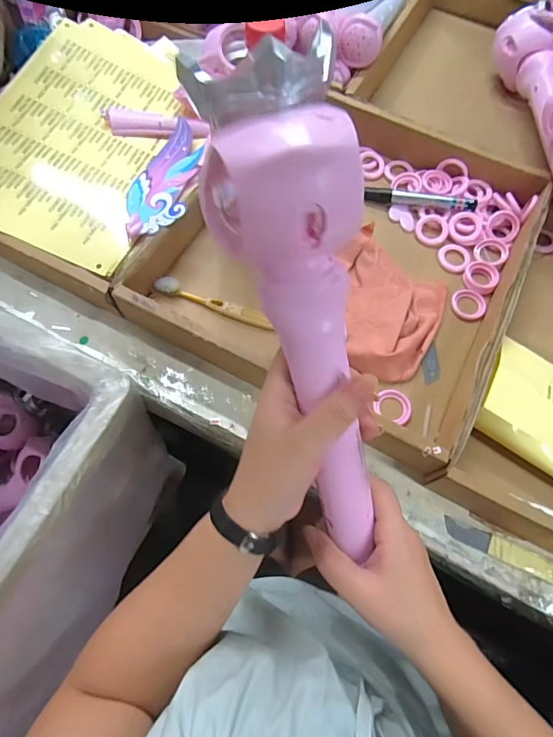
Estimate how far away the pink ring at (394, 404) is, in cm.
43.8
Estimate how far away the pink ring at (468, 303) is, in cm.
48.8
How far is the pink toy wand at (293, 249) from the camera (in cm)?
26.9
